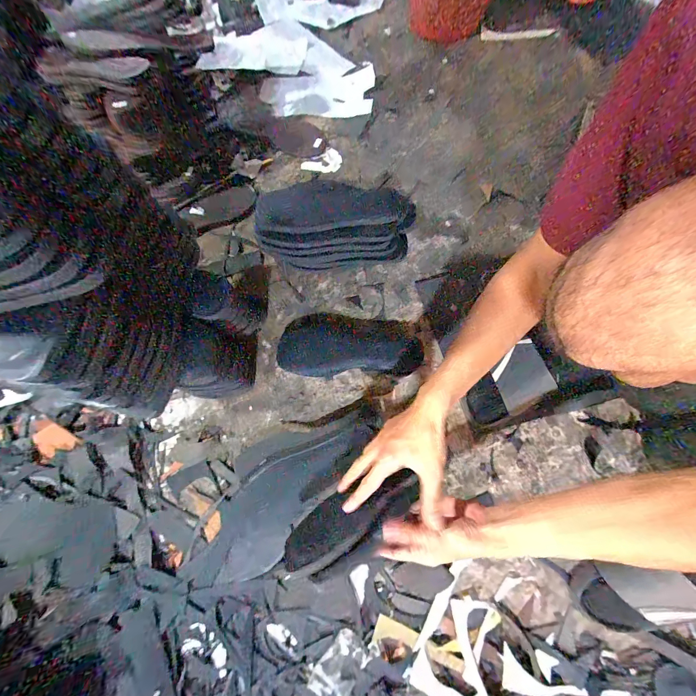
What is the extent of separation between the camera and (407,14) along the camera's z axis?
799 mm

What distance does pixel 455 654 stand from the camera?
476 millimetres

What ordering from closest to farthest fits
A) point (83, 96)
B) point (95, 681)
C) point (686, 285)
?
point (686, 285) < point (95, 681) < point (83, 96)

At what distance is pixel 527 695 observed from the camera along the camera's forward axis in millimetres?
457

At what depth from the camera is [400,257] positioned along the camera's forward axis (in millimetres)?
641

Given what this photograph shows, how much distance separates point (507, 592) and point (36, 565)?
2.354ft

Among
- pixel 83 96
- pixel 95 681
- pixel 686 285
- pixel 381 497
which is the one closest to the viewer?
pixel 686 285

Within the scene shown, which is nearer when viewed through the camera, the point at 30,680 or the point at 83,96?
the point at 30,680

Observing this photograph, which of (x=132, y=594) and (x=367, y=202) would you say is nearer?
(x=132, y=594)

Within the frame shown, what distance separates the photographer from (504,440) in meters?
0.526

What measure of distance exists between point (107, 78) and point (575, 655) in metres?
1.163

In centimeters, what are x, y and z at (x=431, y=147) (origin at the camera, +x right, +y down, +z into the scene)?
(18.0, -43.3, 69.6)

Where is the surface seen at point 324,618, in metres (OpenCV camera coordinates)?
(-0.035, 0.411, 0.489)

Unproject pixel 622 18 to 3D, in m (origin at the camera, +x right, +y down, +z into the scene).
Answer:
(0.655, -0.787, 0.769)

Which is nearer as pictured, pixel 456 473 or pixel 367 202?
pixel 456 473

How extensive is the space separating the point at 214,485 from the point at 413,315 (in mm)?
456

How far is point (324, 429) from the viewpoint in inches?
21.95

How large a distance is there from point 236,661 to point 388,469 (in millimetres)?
385

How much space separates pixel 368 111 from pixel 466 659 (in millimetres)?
1040

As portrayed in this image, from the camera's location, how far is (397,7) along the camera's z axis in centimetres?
81.3

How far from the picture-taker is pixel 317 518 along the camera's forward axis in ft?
1.365

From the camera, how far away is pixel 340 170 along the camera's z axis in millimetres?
710

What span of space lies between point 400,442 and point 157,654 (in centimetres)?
49.6
